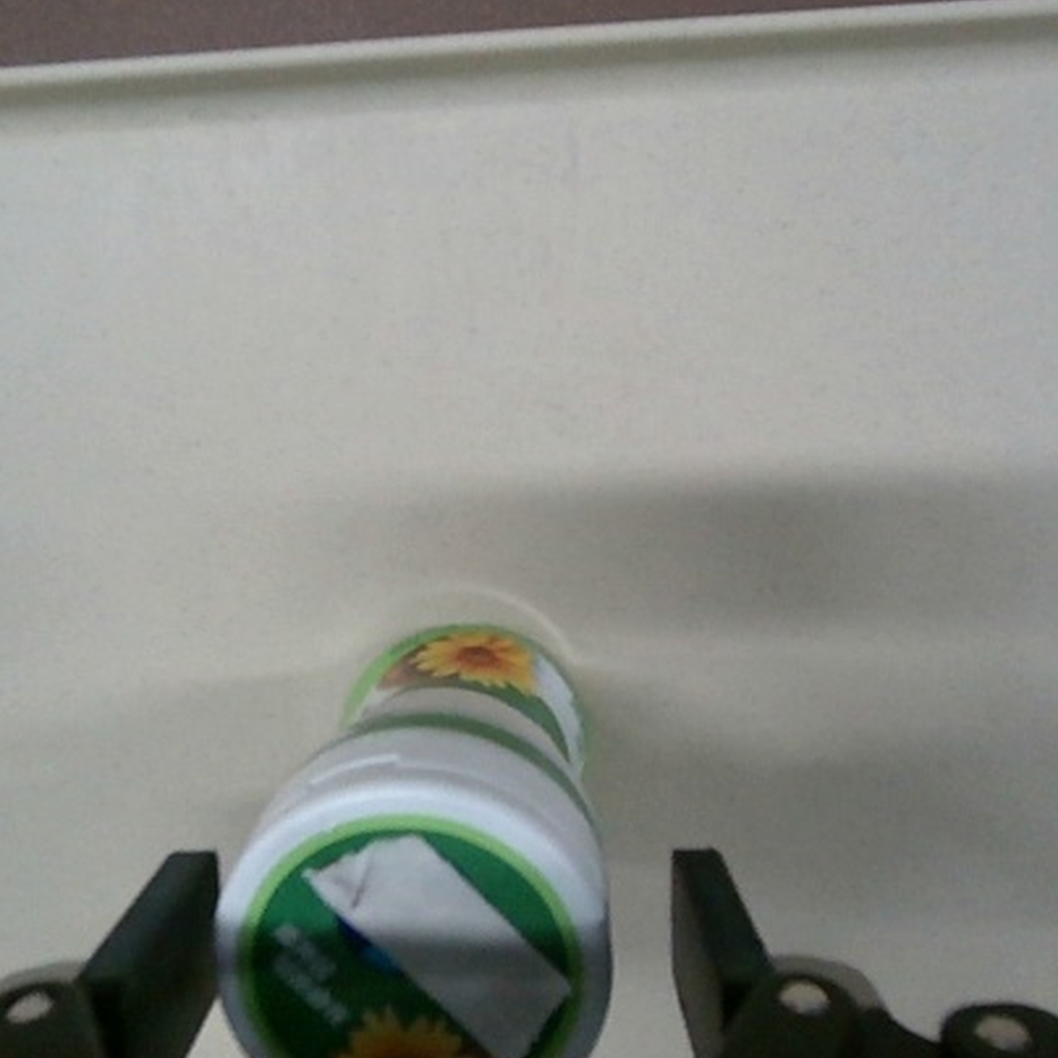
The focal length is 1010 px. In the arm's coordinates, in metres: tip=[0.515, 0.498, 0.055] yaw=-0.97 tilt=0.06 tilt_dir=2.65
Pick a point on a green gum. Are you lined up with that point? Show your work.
Green gum: at (422, 938)
Spot straight below the gripper: (448, 877)
Error right in the image ≈ 0.001 m
Error up in the image ≈ 0.009 m (measured parallel to the ground, though from here the point appears below the landing spot)
Image right, in the arm's axes = (cos(yaw), sin(yaw)) = (cos(-0.97), sin(-0.97)) = (0.565, -0.825)
Image up, in the arm's axes = (-sin(yaw), cos(yaw)) = (0.825, 0.565)
Move = error right × image right + error up × image up = 0.001 × (0.565, -0.825) + 0.009 × (0.825, 0.565) = (0.008, 0.004) m
New position = tip + move = (0.515, 0.498) + (0.008, 0.004) = (0.523, 0.502) m
Distance to move = √(0.008² + 0.004²) = 0.009 m
Lined up (within 0.02 m)? 0.009 < 0.02, so yes
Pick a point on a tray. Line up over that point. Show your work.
Tray: at (920, 294)
Spot straight below the gripper: (448, 877)
Error right in the image ≈ 0.089 m
Error up in the image ≈ 0.091 m
Image right, in the arm's axes = (cos(yaw), sin(yaw)) = (cos(-0.97), sin(-0.97)) = (0.565, -0.825)
Image up, in the arm's axes = (-sin(yaw), cos(yaw)) = (0.825, 0.565)
Move = error right × image right + error up × image up = 0.089 × (0.565, -0.825) + 0.091 × (0.825, 0.565) = (0.125, -0.022) m
New position = tip + move = (0.515, 0.498) + (0.125, -0.022) = (0.640, 0.476) m
Distance to move = √(0.125² + (-0.022)²) = 0.127 m
Lined up before the move (within 0.02 m)? 0.127 ≥ 0.02, so no
